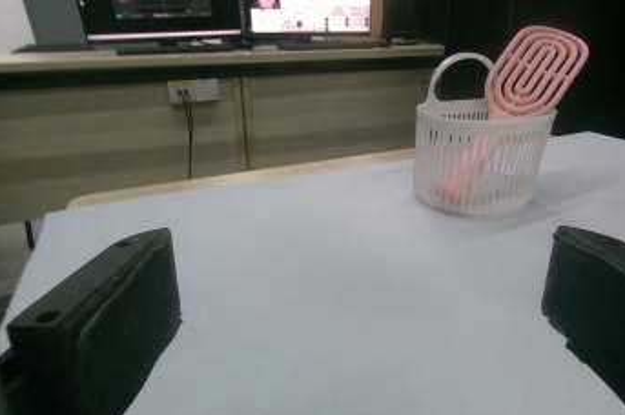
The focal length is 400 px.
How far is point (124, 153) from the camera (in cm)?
137.2
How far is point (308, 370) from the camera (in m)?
0.219
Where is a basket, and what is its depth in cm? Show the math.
Pixel: (478, 153)
Edge pixels: (418, 121), (541, 155)
Size in the image = sqrt((541 - 418)**2 + (155 - 121)**2) = 128 px
Actual size ~ 11.8 cm
Distance = focal length * actual size / size in the image = 400 * 11.8 / 128 = 36.9 cm
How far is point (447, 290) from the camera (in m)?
0.282
